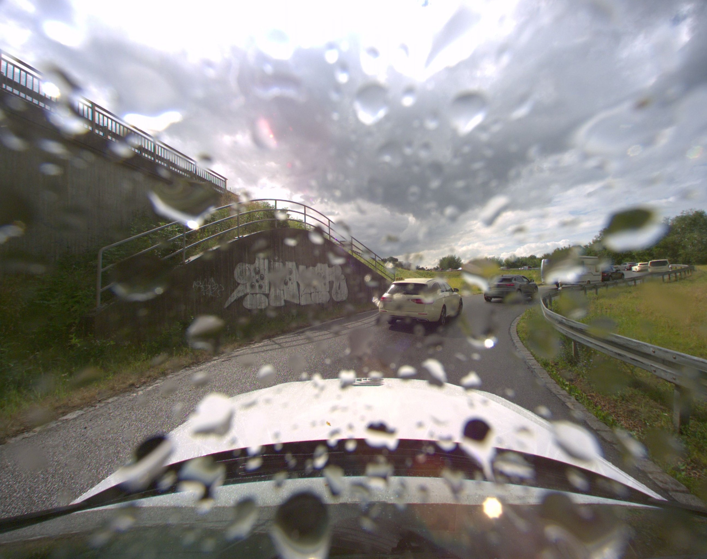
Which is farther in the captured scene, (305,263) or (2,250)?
(305,263)

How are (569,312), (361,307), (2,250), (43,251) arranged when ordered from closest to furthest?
(2,250) < (43,251) < (569,312) < (361,307)

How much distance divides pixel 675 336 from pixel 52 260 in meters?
16.7

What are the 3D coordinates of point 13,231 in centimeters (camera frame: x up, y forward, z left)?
(124, 713, 931)

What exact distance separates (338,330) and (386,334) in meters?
1.36

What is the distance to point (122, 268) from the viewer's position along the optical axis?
6.38 m

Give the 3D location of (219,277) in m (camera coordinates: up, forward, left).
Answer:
(0.01, 8.13, 4.27)

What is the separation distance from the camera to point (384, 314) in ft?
25.5

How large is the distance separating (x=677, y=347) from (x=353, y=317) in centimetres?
810

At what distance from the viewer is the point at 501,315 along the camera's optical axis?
33.6ft

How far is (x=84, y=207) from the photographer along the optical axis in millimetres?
8769

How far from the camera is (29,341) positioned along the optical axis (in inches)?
194

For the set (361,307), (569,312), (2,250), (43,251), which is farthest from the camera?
(361,307)

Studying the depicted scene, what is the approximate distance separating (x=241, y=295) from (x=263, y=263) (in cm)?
153

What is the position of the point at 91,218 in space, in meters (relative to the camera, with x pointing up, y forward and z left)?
(1.99, 8.91, 8.98)

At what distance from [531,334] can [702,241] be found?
244 feet

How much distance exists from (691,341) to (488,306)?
7.24m

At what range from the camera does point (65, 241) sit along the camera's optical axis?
323 inches

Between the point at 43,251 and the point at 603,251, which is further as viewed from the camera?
the point at 603,251

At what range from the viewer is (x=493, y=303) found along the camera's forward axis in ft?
46.0

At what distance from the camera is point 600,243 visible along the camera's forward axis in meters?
68.2

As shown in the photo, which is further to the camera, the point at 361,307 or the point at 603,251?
the point at 603,251

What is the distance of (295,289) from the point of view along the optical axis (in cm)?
1135
